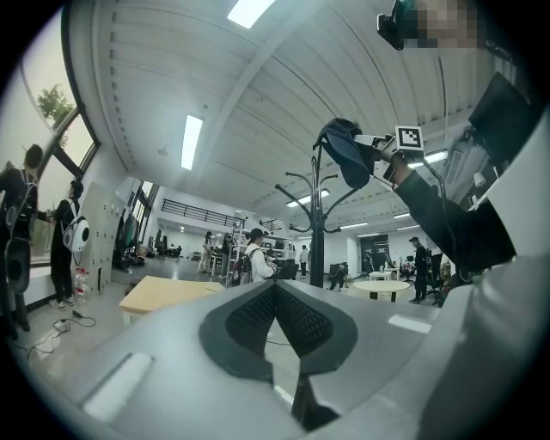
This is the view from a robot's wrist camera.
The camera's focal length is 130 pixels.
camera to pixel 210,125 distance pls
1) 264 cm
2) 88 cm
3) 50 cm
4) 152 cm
4
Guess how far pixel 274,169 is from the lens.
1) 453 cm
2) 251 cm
2
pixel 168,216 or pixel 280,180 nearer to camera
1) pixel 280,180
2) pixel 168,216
1
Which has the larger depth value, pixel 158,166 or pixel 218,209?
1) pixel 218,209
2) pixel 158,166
1
